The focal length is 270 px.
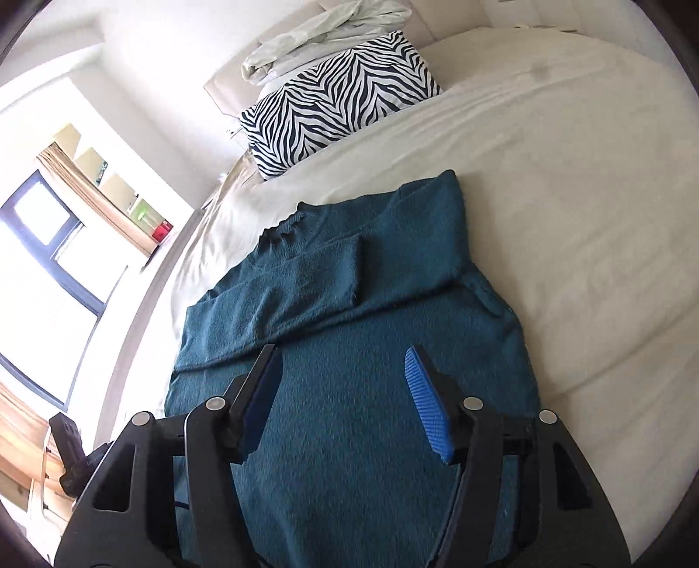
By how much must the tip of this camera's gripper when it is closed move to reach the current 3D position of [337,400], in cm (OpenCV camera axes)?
(-0.3, 4.7, 5.8)

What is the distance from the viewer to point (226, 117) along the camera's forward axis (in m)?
1.536

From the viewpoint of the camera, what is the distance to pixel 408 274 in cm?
22.2

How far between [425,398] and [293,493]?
0.453 ft

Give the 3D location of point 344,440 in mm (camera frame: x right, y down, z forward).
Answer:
(3, 105, 164)

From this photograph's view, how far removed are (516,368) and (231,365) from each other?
26.6cm

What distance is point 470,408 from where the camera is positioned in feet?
0.232

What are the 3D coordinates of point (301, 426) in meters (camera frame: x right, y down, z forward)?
(-0.030, 0.107, 0.186)

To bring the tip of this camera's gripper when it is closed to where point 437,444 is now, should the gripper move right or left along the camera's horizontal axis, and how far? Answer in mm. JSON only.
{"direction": "right", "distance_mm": 29}

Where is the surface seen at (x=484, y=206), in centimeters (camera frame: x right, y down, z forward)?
(13.5, -7.3, 22.3)

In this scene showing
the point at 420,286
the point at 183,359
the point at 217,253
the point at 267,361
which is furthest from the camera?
the point at 217,253

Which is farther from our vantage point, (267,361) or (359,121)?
(359,121)

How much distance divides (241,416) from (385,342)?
14.2 centimetres

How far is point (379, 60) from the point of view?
495mm

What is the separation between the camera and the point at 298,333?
0.251 metres

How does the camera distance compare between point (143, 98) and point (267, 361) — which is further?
point (143, 98)

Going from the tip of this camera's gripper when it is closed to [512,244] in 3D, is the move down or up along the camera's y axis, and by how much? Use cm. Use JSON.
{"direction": "up", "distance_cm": 6.9}

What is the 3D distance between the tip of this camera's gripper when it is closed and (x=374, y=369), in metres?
0.068

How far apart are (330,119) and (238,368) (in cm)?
58.6

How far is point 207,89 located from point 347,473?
208.9cm

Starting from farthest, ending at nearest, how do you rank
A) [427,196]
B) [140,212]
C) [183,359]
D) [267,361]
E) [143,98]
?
[140,212] > [143,98] > [183,359] > [427,196] > [267,361]

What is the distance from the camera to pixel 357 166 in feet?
1.384

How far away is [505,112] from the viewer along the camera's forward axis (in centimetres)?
28.1

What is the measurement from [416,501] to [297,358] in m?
0.155

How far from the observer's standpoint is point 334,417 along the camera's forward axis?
0.179 meters

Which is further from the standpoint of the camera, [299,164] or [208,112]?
[208,112]

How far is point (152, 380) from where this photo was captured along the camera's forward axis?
37.8 centimetres
